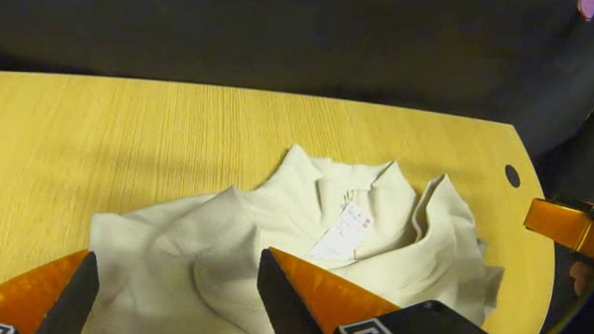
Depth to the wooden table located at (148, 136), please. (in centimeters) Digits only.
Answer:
36.2
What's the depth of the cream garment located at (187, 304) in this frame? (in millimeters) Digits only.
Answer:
261
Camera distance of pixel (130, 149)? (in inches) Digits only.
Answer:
13.5
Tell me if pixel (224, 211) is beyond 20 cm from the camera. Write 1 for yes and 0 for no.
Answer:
1
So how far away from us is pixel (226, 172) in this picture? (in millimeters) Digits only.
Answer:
365
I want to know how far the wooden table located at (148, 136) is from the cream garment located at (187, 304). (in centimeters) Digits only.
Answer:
23.5
